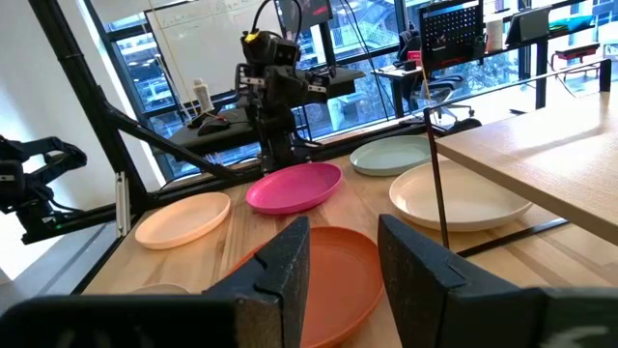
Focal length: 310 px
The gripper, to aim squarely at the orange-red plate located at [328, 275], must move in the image down.
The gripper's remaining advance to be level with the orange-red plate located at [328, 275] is 22.8 cm.
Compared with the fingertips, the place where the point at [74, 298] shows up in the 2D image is lower.
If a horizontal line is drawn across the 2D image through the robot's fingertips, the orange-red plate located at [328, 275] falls below it.
